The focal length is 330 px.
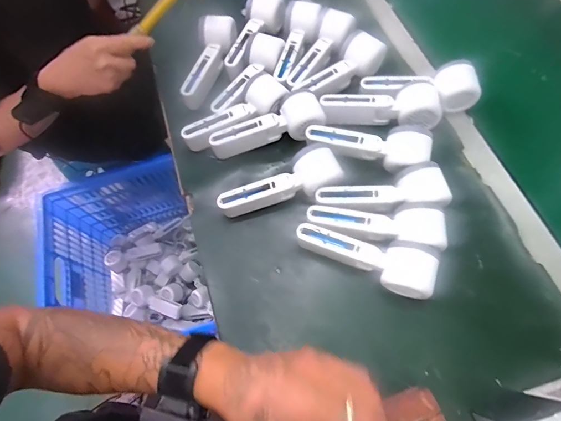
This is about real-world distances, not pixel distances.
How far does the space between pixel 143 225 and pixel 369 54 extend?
34.89 inches

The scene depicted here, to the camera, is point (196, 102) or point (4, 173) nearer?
point (196, 102)

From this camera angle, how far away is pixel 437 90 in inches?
18.63

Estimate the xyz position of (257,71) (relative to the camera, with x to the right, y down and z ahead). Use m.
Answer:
(-0.035, -0.209, 0.494)

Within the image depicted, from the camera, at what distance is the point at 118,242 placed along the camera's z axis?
110.1 centimetres

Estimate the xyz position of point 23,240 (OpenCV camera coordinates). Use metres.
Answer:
(-0.913, 0.107, 1.167)

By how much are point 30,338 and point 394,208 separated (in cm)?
40.7

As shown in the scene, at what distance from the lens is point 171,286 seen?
984 millimetres

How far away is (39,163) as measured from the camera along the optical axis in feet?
4.113

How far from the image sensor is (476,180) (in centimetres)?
44.7

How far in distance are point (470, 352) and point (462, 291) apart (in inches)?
2.74

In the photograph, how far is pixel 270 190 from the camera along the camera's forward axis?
0.424 m

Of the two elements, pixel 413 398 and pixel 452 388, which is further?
pixel 452 388

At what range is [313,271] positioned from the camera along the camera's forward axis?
0.421 metres

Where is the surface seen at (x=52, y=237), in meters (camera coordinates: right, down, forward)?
(-0.553, 0.065, 0.797)

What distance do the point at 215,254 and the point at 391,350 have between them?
9.67 inches

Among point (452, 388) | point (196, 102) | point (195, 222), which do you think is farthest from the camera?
point (196, 102)

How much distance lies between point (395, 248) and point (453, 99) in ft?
0.802

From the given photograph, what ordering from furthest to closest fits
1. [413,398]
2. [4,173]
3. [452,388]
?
[4,173] → [452,388] → [413,398]

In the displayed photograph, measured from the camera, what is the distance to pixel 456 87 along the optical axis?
1.533ft

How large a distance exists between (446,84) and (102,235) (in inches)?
40.50

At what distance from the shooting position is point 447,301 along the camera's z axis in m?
0.408

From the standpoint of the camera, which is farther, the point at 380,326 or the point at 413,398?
the point at 380,326
